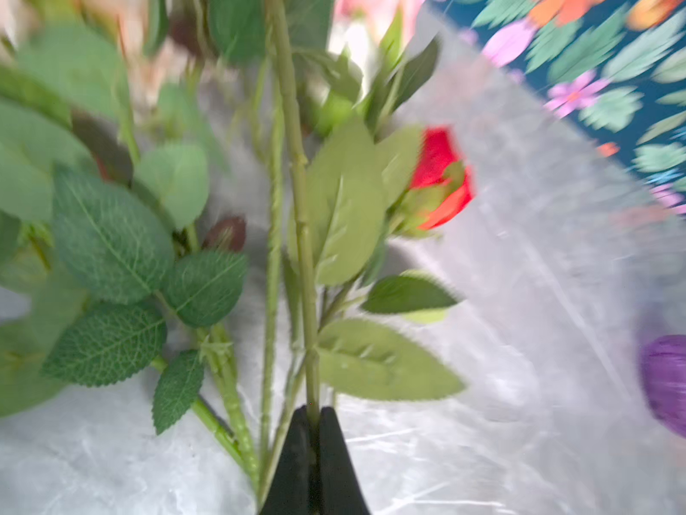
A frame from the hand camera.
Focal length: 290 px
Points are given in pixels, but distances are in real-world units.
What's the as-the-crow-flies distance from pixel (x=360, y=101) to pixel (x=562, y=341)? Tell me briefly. The estimated distance from pixel (x=562, y=341) to pixel (x=360, y=101) is 28.7 centimeters.
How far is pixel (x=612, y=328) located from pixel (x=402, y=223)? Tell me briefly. As the crow flies, pixel (x=612, y=328) to pixel (x=402, y=223) is 33.0 centimeters.
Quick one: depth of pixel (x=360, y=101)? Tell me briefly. From the lens, pixel (x=360, y=101) is about 16.0 centimeters away.
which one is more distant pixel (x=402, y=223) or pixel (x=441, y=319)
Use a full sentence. In terms of distance to the camera, between pixel (x=402, y=223) and pixel (x=441, y=319) the larger belongs to pixel (x=441, y=319).
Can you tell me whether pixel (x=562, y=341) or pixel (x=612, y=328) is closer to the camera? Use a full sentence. Comparing how far pixel (x=562, y=341) and pixel (x=612, y=328) are from the camera, the nearer is pixel (x=562, y=341).
